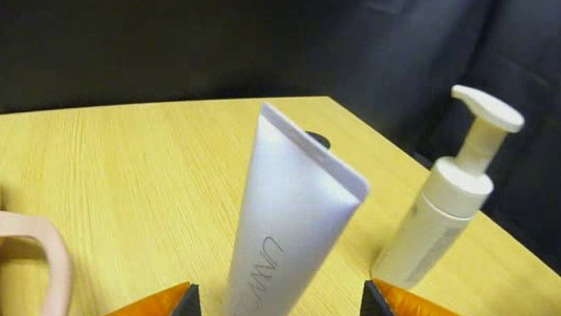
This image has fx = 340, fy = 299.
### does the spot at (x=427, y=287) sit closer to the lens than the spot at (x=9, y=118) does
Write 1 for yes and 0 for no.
1

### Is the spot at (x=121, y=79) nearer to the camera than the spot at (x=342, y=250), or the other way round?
the spot at (x=342, y=250)

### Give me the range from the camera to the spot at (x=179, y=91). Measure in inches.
approximately 17.8 inches

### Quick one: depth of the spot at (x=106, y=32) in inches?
approximately 13.3 inches

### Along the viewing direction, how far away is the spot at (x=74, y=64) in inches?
approximately 13.5 inches

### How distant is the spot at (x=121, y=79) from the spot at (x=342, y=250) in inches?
approximately 14.0 inches

